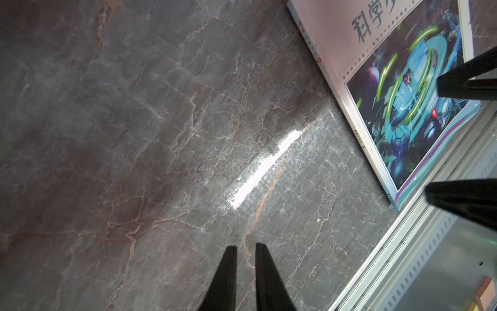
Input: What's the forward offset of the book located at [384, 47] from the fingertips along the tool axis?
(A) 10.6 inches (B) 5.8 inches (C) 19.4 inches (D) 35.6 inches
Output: (B) 5.8 inches
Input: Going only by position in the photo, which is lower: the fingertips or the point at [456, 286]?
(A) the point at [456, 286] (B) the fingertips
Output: (A) the point at [456, 286]
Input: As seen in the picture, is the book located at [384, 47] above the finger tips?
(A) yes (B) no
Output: (A) yes
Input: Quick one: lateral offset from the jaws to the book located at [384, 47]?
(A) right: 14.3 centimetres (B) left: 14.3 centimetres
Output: (A) right: 14.3 centimetres
